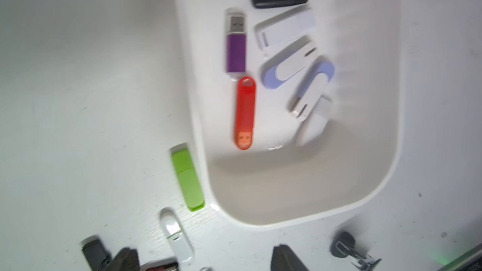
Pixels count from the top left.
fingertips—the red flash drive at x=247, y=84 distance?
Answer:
approximately 152 millimeters
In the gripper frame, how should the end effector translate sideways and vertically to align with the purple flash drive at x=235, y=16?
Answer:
right 24 millimeters, up 73 millimeters
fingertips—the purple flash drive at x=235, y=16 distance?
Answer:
approximately 178 millimeters
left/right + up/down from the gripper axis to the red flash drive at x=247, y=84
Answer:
right 36 millimeters, up 20 millimeters
